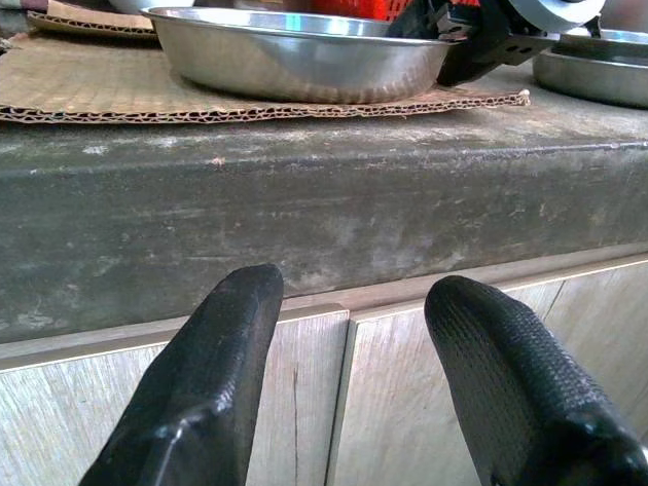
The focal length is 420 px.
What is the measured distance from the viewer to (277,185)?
6.68 inches

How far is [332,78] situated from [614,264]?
0.799ft

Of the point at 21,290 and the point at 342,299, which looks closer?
the point at 21,290

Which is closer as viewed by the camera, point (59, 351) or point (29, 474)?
point (59, 351)

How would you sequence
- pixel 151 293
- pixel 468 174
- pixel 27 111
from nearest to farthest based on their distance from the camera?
pixel 27 111, pixel 151 293, pixel 468 174

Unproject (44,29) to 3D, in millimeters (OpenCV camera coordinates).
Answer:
(-197, -151, 298)

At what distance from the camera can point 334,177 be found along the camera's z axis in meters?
0.177

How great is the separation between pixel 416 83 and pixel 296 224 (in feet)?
0.328

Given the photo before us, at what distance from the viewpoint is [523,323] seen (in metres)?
0.071

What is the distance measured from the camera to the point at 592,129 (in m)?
0.247

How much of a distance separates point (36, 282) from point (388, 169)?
147 mm

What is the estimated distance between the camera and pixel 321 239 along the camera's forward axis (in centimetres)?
19.3

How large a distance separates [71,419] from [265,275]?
0.177 meters

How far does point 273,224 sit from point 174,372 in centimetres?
12.1

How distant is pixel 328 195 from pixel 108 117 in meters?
0.091

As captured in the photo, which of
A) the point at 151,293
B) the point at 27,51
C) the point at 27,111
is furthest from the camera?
the point at 27,51

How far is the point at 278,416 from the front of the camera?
262mm

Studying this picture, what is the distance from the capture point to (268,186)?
16.9cm

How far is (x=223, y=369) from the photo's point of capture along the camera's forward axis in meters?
0.061

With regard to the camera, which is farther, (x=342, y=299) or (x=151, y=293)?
(x=342, y=299)

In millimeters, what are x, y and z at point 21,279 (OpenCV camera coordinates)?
(-113, 14, 156)

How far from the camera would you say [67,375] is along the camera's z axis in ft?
0.621

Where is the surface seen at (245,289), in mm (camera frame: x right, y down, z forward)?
(-16, 9, 84)
